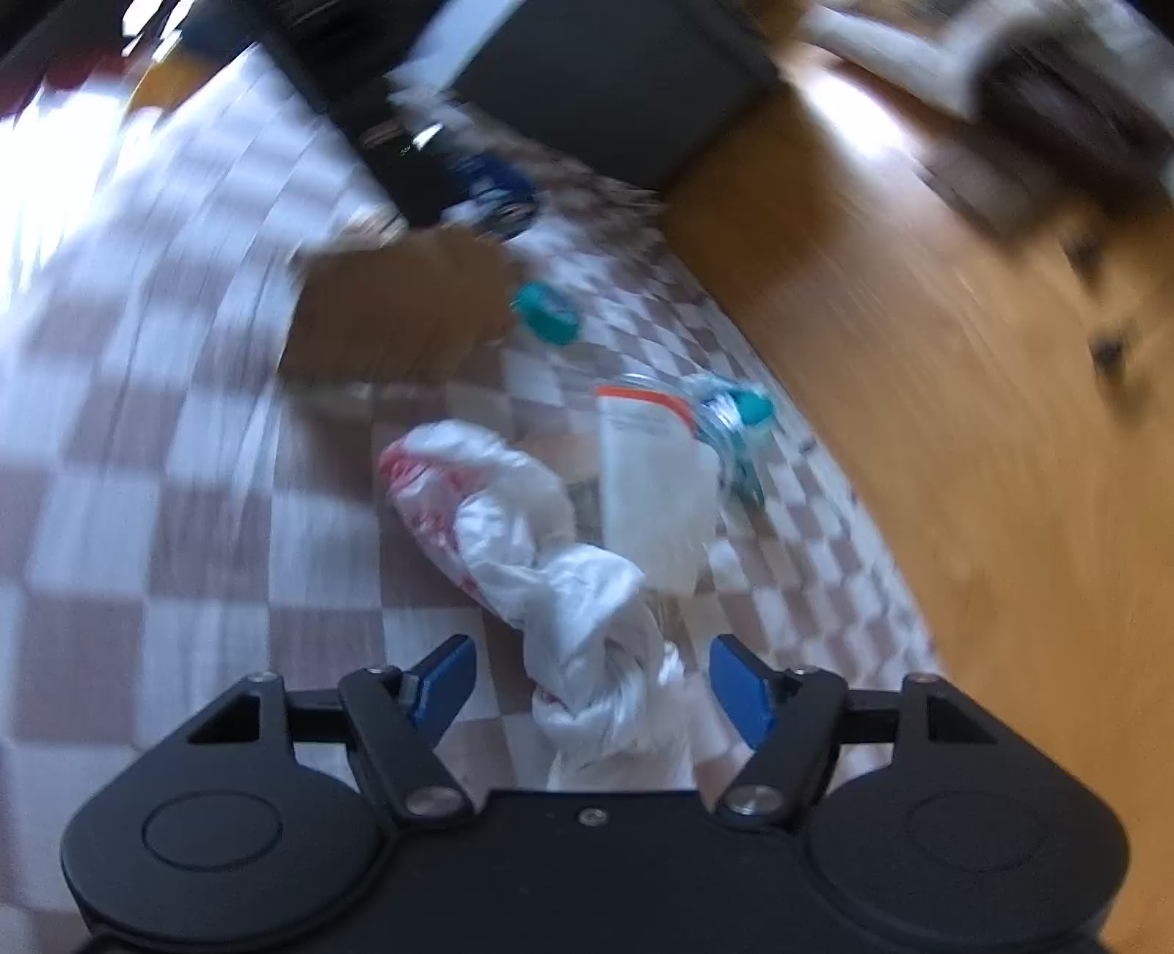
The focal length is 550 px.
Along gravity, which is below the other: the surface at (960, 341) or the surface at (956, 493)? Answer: the surface at (956, 493)
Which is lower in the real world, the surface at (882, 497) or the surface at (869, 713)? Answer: the surface at (882, 497)
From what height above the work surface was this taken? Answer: 15.0 centimeters
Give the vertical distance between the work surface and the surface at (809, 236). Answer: 17.0 centimeters
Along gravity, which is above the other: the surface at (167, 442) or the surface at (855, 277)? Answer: the surface at (855, 277)
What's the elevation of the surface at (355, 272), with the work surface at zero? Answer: 4.5 centimeters
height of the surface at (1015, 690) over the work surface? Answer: 9.6 centimeters
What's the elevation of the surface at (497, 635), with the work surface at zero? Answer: 0.0 centimeters
